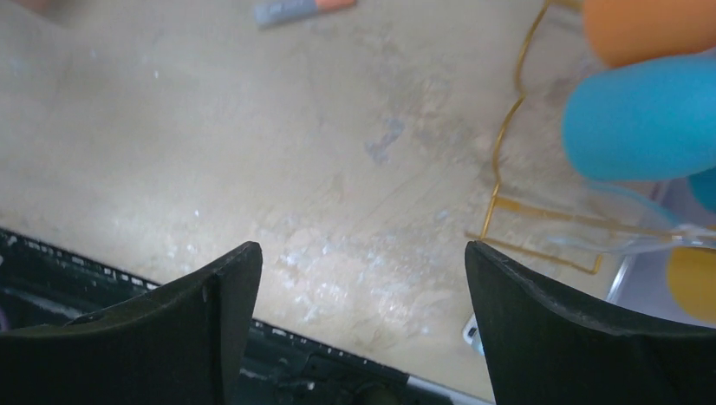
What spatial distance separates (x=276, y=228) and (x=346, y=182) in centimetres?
10.2

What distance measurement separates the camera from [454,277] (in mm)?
474

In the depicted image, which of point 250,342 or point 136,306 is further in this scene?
point 250,342

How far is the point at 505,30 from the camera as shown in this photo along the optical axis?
0.45m

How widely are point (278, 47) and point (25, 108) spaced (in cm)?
29.5

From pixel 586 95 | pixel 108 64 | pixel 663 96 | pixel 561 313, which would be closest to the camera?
pixel 561 313

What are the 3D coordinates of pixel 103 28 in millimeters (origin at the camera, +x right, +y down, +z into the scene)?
(-288, -197, 432)

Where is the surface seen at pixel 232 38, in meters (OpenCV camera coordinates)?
(-0.145, -0.189, 0.439)

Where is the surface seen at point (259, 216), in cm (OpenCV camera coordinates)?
(-11.9, 1.7, 45.7)

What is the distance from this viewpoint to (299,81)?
44.7 centimetres

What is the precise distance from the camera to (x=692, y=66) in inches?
8.22

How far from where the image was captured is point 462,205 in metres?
0.47

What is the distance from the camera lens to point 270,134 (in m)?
0.45

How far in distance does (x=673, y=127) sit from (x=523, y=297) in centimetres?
18.7

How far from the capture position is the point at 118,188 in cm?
44.6

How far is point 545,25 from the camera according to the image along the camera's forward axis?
1.496 feet

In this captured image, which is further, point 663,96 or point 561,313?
point 663,96

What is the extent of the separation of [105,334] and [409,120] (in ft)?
1.40

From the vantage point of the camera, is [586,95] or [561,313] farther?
[586,95]

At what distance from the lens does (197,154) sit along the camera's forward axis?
17.62 inches

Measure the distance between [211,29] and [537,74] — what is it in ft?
1.29

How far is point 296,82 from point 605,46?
12.27 inches

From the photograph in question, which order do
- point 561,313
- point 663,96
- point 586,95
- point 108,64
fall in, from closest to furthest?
point 561,313 → point 663,96 → point 586,95 → point 108,64
